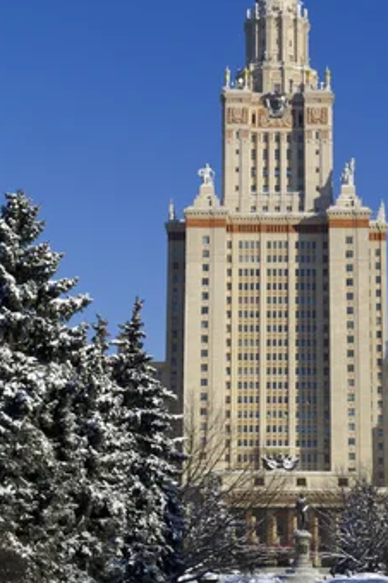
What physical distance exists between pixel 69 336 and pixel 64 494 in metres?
3.85

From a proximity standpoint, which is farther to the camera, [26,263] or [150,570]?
[150,570]

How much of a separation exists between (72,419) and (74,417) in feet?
1.44

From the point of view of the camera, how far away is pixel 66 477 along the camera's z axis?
29.4 m

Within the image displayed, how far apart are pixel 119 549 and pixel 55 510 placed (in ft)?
27.1

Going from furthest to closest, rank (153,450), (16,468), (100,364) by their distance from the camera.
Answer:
(153,450)
(100,364)
(16,468)

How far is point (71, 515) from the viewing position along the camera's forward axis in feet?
96.7

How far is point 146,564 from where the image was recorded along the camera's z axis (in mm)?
40264

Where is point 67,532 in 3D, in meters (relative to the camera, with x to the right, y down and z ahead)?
(-3.11, 5.95, 30.38)

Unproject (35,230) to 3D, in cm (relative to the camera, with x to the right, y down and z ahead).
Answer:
(-412, -158, 3157)

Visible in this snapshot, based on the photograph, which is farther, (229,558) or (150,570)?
(229,558)

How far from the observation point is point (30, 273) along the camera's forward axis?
3095 cm

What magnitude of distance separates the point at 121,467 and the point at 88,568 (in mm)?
5597

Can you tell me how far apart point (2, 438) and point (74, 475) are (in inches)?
112

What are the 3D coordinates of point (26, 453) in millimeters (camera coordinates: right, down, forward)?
(-3829, 3711, 28111)

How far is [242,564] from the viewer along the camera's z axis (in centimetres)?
5560

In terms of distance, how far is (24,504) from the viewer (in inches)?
1099

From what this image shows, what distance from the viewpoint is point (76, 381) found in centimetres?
3009

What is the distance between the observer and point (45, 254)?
30881mm

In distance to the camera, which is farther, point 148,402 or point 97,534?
point 148,402

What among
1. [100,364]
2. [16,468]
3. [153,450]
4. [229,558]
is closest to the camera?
[16,468]

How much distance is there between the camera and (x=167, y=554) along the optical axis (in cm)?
4465

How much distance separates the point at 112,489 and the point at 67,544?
14.4ft
